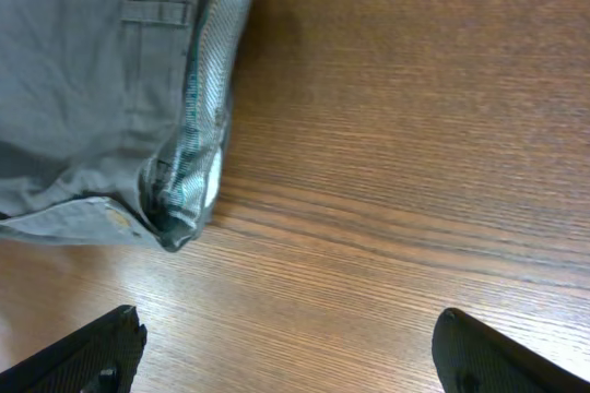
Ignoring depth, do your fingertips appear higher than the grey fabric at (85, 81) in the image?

No.

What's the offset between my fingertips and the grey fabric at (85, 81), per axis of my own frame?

Left: 126 mm, up: 45 mm, forward: 156 mm.

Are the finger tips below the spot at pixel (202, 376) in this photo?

No.

